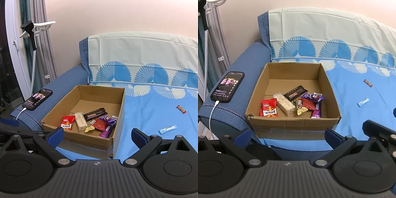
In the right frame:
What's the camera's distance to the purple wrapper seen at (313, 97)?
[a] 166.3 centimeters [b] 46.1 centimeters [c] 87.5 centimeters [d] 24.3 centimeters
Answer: b
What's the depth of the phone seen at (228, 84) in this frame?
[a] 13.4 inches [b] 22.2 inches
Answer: a
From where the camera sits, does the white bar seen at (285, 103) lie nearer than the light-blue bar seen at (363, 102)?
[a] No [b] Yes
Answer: b
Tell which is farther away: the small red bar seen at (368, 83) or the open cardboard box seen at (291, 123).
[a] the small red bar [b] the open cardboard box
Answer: a
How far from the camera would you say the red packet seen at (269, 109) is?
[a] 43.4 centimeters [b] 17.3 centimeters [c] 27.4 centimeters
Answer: a
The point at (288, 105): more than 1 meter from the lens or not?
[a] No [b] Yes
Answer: a
